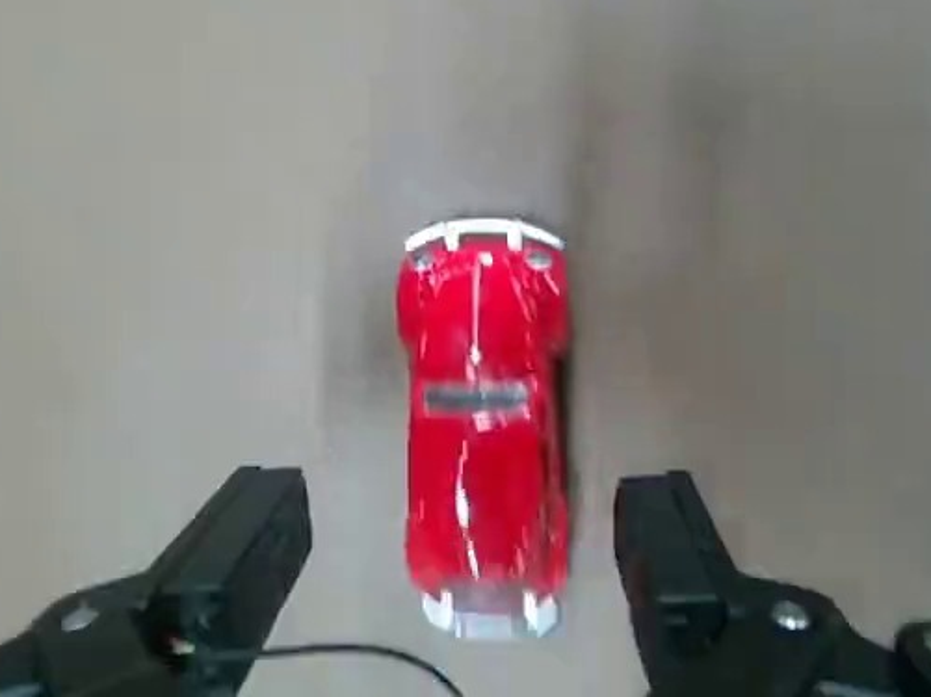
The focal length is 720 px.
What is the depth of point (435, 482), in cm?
18.5
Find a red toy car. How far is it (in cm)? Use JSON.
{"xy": [484, 428], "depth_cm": 18.3}
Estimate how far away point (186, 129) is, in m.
0.208
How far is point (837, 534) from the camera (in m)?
0.206
